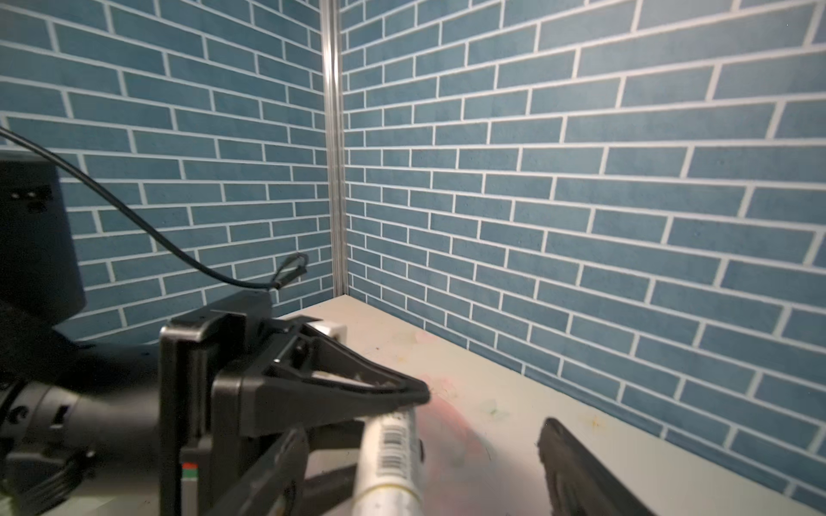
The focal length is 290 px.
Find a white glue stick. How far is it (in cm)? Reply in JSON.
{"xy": [388, 474], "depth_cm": 10.2}
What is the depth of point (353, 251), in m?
0.847
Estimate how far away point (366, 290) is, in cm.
84.5
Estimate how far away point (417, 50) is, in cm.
58.7
